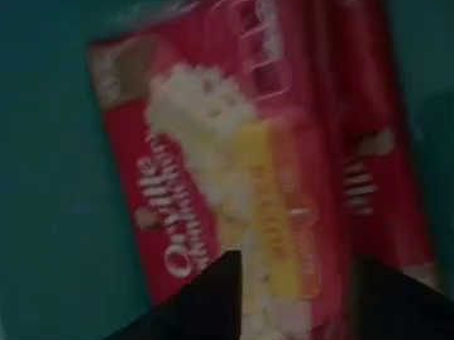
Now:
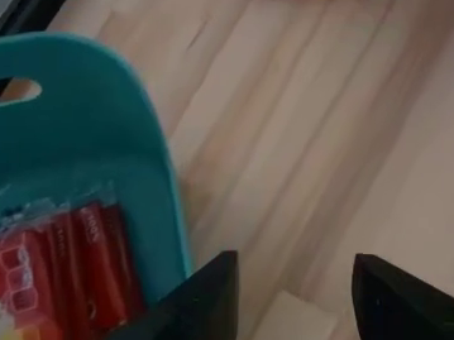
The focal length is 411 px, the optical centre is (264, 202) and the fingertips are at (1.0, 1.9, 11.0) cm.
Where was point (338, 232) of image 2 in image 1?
out of view
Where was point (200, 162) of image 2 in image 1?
out of view
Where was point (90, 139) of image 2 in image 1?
out of view
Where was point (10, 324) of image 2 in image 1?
[249, 112]
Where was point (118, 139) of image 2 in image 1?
out of view
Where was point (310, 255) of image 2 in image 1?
out of view
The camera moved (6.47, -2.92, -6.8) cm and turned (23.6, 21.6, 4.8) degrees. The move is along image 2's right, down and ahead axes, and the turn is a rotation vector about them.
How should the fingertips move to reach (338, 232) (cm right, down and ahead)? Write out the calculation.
In image 1: out of view, so can't triangulate
Depth ≈ 26.9 cm
Right of the camera = (x − centre x) × depth ÷ focal length = (338 − 264) × 26.9 ÷ 411 = 4.8 cm
Down from the camera = (y − centre y) × depth ÷ focal length = (232 − 202) × 26.9 ÷ 411 = 2.0 cm
From the fingertips = (right, down, depth) − fingertips = (4.8, 2.0, 26.9) − (1.0, 1.9, 11.0) = (3.8, 0.1, 15.9) cm
Between the fingers? no
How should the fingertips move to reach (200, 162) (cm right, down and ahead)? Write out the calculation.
In image 1: out of view, so can't triangulate
Depth ≈ 28.4 cm
Right of the camera = (x − centre x) × depth ÷ focal length = (200 − 264) × 28.4 ÷ 411 = -4.4 cm
Down from the camera = (y − centre y) × depth ÷ focal length = (162 − 202) × 28.4 ÷ 411 = -2.8 cm
From the fingertips = (right, down, depth) − fingertips = (-4.4, -2.8, 28.4) − (1.0, 1.9, 11.0) = (-5.4, -4.7, 17.4) cm
Between the fingers? no
